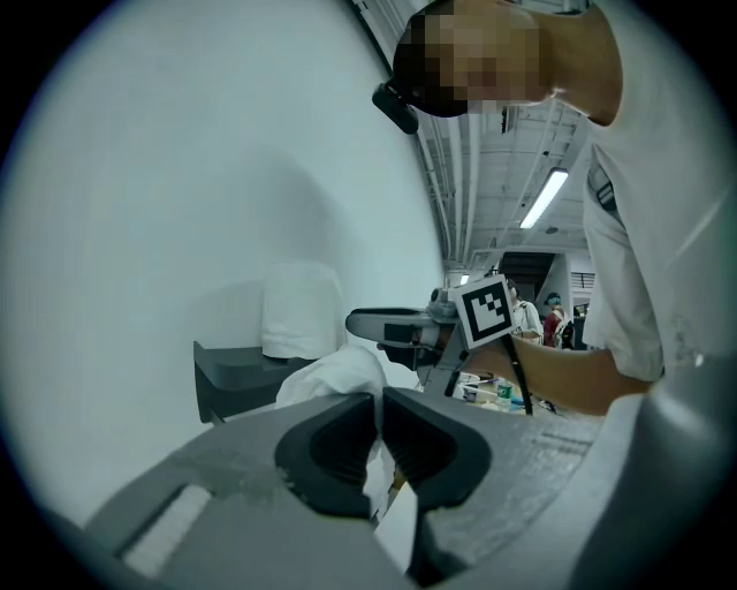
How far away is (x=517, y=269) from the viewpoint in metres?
2.968

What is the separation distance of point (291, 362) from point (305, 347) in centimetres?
2.0

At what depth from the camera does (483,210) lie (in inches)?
87.25

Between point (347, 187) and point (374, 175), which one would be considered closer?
point (347, 187)

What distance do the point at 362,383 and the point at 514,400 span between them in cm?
110.7

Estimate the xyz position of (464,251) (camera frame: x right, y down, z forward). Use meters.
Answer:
(1.827, -0.893, 3.125)

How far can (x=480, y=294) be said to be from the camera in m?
0.157

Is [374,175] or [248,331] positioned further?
[374,175]

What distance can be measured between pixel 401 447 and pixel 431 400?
3.4 cm

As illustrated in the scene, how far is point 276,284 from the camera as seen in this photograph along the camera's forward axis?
167mm

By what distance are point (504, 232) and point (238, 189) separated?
3.406 meters

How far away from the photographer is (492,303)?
0.156 metres

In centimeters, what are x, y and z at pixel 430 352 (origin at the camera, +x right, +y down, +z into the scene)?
(6.7, 6.3, 19.0)

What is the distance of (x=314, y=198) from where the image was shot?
28.4 cm

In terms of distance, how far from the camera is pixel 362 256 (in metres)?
0.452

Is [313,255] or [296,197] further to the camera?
[313,255]

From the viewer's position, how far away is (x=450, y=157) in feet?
4.182

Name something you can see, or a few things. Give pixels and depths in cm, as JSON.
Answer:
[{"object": "holder", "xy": [236, 375], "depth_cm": 10.1}]
